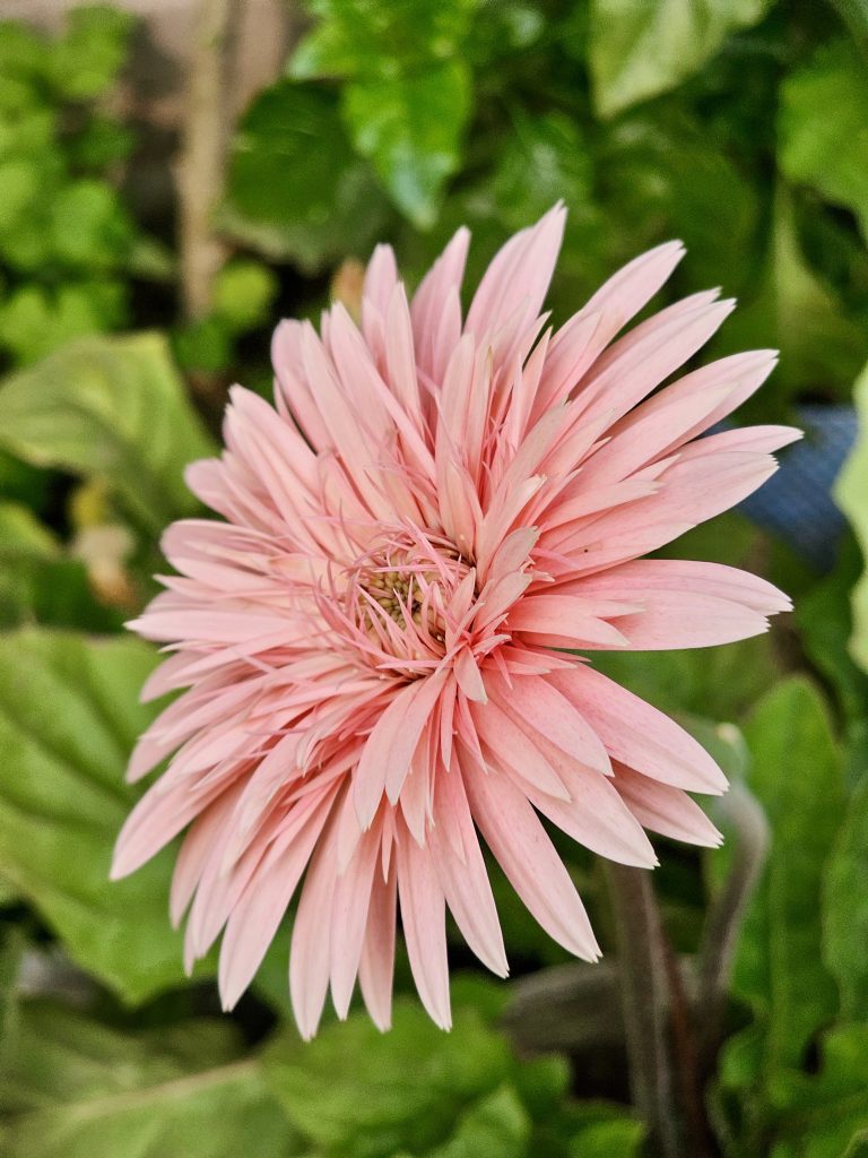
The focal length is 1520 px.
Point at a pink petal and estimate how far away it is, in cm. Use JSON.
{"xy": [424, 926], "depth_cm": 16.6}
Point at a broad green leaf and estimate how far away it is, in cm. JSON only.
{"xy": [789, 869], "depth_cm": 25.2}
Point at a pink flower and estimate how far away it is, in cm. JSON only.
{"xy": [443, 618], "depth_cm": 18.1}
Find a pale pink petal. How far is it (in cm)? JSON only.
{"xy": [466, 872], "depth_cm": 16.6}
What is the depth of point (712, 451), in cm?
16.8
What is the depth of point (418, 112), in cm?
26.7
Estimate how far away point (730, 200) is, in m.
0.30
